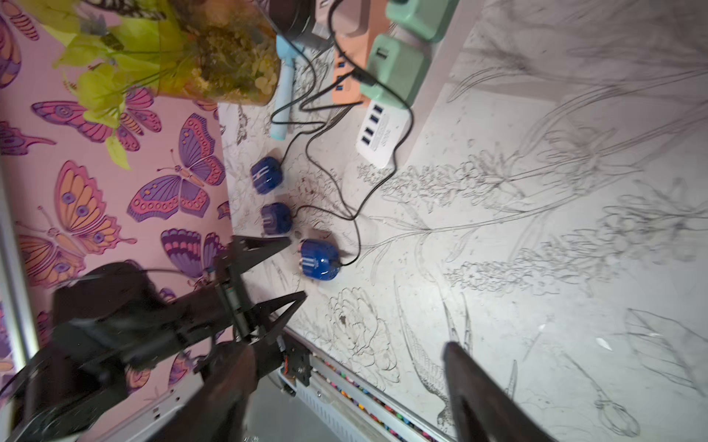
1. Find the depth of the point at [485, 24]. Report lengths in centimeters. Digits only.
19.7
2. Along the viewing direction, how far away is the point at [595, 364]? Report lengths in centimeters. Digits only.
17.6
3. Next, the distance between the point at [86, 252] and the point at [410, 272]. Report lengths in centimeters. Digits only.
71.0
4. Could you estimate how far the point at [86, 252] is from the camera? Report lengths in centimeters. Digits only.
55.4
